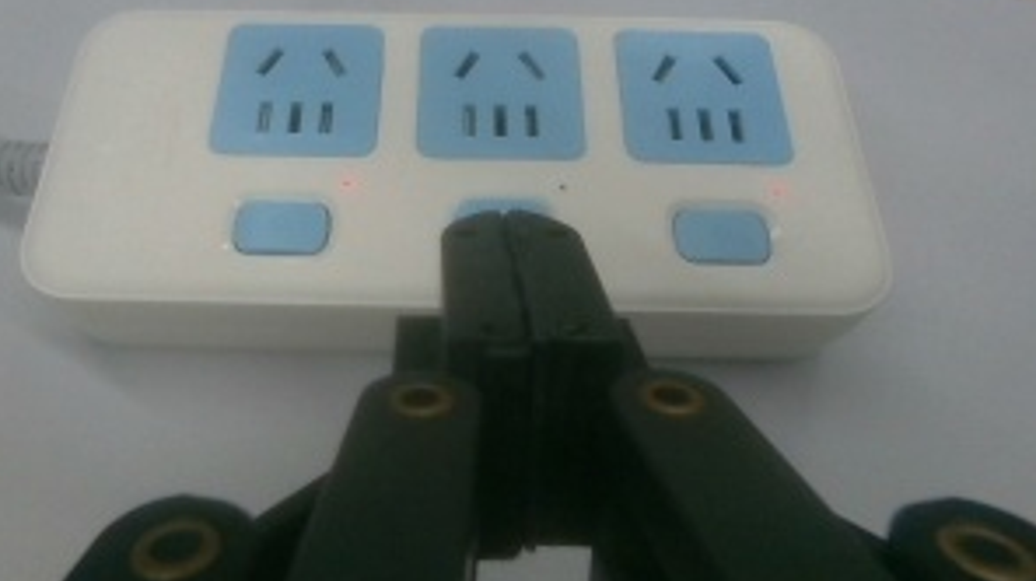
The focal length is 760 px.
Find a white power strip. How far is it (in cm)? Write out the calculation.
Location: (456, 180)
Opposite edges: (41, 175), (870, 190)
Apparent size = √((870 − 41)² + (190 − 175)²) = 829 px
True size ≈ 16.4 cm
Distance from the camera = focal length × true size ÷ apparent size = 760 × 16.4 ÷ 829 = 15.0 cm
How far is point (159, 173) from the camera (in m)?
0.15
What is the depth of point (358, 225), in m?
0.14
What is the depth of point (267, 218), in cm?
14.5
